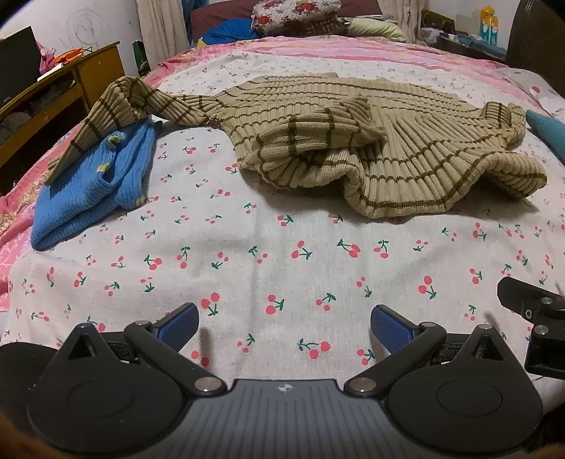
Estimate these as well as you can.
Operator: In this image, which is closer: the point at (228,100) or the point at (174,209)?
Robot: the point at (174,209)
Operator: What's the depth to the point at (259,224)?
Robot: 20.2 cm
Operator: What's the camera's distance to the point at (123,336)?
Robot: 8.2 cm
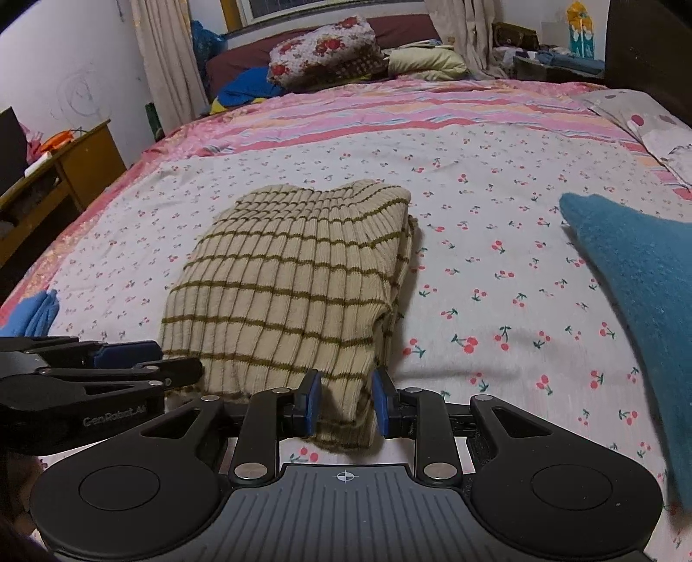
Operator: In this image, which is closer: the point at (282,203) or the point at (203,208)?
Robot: the point at (282,203)
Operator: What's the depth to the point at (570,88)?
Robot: 74.0 cm
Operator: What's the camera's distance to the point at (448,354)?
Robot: 20.8 cm
